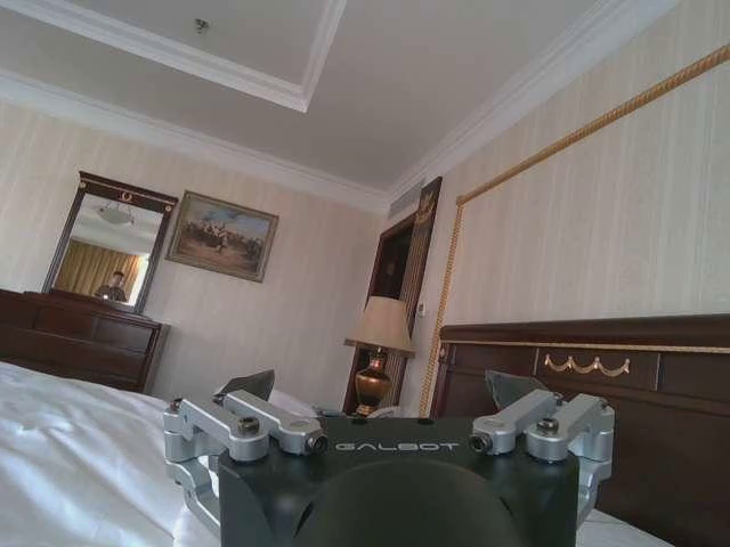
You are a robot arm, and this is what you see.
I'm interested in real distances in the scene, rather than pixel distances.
[INFO] the spot at pixel <666, 57> ↔ the spot at pixel <154, 59> distance: 2.76m
[INFO] the spot at pixel <45, 407> ↔ the spot at pixel <340, 154> distance: 2.86m
[INFO] the spot at pixel <329, 76> ↔ the spot at pixel <226, 336> distance: 2.17m
[INFO] the spot at pixel <340, 154> z-depth: 3.59m
[INFO] estimated depth of the spot at pixel <329, 76>: 2.64m
[INFO] measured depth of the spot at pixel <154, 59>: 2.81m
[INFO] the spot at pixel <226, 336> depth from viewpoint: 3.67m
[INFO] range to the spot at pixel <666, 57>: 1.45m
